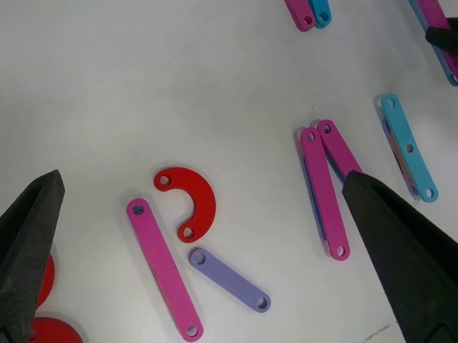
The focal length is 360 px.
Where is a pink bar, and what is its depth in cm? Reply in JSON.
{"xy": [145, 227], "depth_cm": 30.5}
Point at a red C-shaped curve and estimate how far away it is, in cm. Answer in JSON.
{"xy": [177, 177], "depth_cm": 32.0}
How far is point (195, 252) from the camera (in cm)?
31.8
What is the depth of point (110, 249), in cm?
30.8
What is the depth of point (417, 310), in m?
0.087
